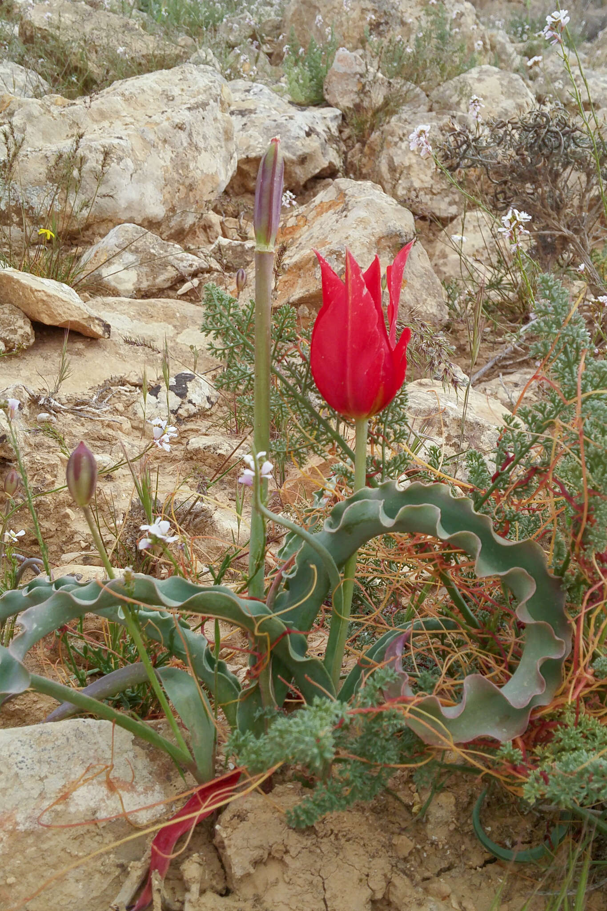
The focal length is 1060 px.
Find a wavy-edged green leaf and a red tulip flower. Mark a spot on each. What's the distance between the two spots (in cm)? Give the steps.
Wavy-edged green leaf: pixel (488, 560), depth ≈ 39.4 cm
Red tulip flower: pixel (359, 338), depth ≈ 39.2 cm
Offset in the image plane ≈ 9.5 cm
Depth offset = 39.4 - 39.2 = 0.2 cm
Total distance = √(offset in the image plane² + depth offset²) = √(9.5² + 0.2²) = 9.5 cm
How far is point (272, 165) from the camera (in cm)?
39.1
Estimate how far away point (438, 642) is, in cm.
45.5
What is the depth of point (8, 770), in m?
0.416
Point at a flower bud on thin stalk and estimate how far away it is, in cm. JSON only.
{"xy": [263, 335], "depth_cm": 40.0}
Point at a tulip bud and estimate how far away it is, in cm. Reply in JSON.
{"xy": [268, 197], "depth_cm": 39.3}
